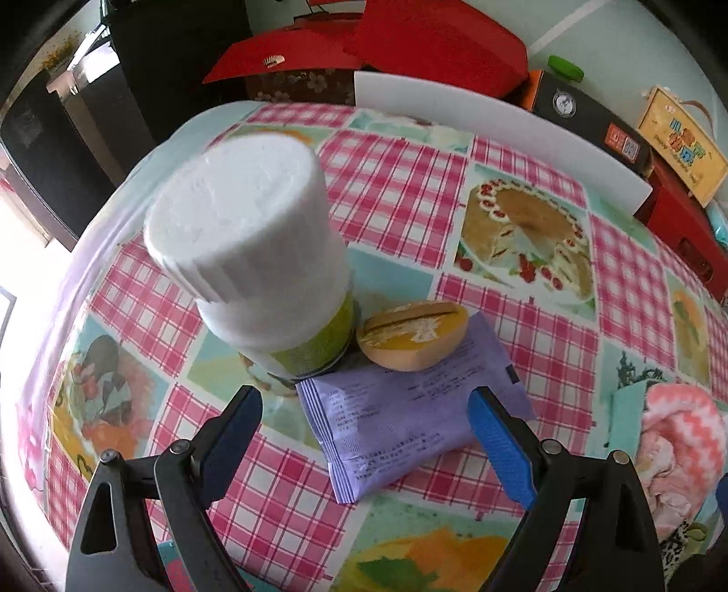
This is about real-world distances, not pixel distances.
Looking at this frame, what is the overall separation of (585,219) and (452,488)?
0.790ft

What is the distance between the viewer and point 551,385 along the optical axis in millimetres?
133

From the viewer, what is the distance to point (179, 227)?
0.053 metres

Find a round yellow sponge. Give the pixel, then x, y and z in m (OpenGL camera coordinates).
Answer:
(414, 335), at (0.021, -0.009, -0.112)

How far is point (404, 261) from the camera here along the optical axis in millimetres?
168

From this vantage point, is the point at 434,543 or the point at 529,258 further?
the point at 529,258

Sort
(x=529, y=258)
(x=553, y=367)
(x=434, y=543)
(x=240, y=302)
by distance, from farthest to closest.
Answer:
1. (x=529, y=258)
2. (x=553, y=367)
3. (x=434, y=543)
4. (x=240, y=302)

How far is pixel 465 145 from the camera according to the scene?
21.4cm

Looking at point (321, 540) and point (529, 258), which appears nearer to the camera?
point (321, 540)

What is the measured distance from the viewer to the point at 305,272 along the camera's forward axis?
0.235ft

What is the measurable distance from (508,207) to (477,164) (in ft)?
0.174

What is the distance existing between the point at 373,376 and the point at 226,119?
34.7cm

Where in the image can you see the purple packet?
(405, 419)

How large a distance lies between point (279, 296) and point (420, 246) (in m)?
0.123

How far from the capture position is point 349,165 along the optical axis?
203 millimetres

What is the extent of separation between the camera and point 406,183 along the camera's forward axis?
0.194 metres

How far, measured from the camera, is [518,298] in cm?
15.5

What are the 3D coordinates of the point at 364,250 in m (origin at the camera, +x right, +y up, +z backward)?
(0.001, 0.039, -0.171)

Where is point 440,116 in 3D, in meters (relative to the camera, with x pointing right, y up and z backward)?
(0.092, 0.233, -0.263)
